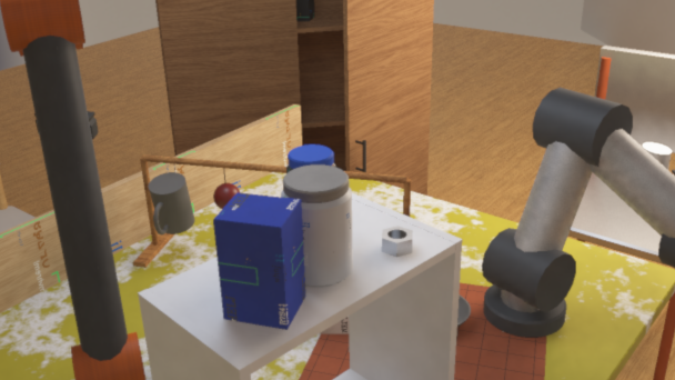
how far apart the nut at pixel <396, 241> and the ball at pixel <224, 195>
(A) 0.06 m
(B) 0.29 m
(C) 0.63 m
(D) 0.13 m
C

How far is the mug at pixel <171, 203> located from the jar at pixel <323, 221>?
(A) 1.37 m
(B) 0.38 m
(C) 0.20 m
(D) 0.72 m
D

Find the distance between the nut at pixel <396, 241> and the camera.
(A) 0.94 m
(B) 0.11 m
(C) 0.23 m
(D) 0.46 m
A

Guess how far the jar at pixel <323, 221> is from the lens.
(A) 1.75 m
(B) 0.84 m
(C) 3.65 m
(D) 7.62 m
B

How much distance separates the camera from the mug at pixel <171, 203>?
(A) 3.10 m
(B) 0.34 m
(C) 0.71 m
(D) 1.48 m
D

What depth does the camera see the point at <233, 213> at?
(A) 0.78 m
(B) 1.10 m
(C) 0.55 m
A

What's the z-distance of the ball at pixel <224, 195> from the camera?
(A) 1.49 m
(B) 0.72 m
A

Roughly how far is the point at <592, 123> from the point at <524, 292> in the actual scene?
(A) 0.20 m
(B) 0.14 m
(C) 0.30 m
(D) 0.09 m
C

